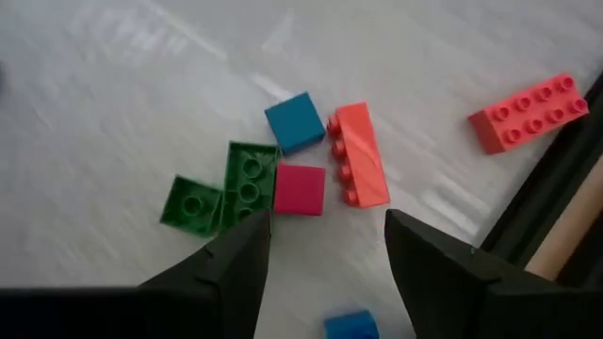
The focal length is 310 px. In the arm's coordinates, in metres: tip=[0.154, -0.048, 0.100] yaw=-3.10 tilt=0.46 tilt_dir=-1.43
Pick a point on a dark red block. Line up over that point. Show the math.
Dark red block: pixel (300, 179)
Where the gripper would land: (325, 212)
Error right in the picture ≈ -0.016 m
Error up in the picture ≈ 0.021 m
Picture right, in the arm's axes = (cos(yaw), sin(yaw)) = (cos(-3.10), sin(-3.10)) = (-0.999, -0.042)
Picture up, in the arm's axes = (-sin(yaw), cos(yaw)) = (0.042, -0.999)
Move = error right · picture right + error up · picture up = -0.016 · (-0.999, -0.042) + 0.021 · (0.042, -0.999) = (0.017, -0.020) m
Goal = tip + move = (0.154, -0.048) + (0.017, -0.020) = (0.171, -0.068) m
Distance to move = √(0.017² + (-0.020)²) = 0.026 m
Lined up before the move (within 0.02 m)? 0.026 ≥ 0.02, so no
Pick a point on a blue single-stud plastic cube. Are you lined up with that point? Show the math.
Blue single-stud plastic cube: pixel (298, 128)
Where the gripper would land: (325, 212)
Error right in the picture ≈ -0.018 m
Error up in the picture ≈ 0.053 m
Picture right, in the arm's axes = (cos(yaw), sin(yaw)) = (cos(-3.10), sin(-3.10)) = (-0.999, -0.042)
Picture up, in the arm's axes = (-sin(yaw), cos(yaw)) = (0.042, -0.999)
Move = error right · picture right + error up · picture up = -0.018 · (-0.999, -0.042) + 0.053 · (0.042, -0.999) = (0.020, -0.052) m
Goal = tip + move = (0.154, -0.048) + (0.020, -0.052) = (0.174, -0.100) m
Distance to move = √(0.020² + (-0.052)²) = 0.056 m
Lined up (within 0.02 m)? 0.056 ≥ 0.02, so no
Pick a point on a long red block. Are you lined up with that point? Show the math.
Long red block: pixel (543, 107)
Where the gripper would land: (325, 212)
Error right in the picture ≈ 0.148 m
Error up in the picture ≈ 0.071 m
Picture right, in the arm's axes = (cos(yaw), sin(yaw)) = (cos(-3.10), sin(-3.10)) = (-0.999, -0.042)
Picture up, in the arm's axes = (-sin(yaw), cos(yaw)) = (0.042, -0.999)
Move = error right · picture right + error up · picture up = 0.148 · (-0.999, -0.042) + 0.071 · (0.042, -0.999) = (-0.145, -0.077) m
Goal = tip + move = (0.154, -0.048) + (-0.145, -0.077) = (0.009, -0.125) m
Distance to move = √((-0.145)² + (-0.077)²) = 0.164 m
Lined up (within 0.02 m)? 0.164 ≥ 0.02, so no
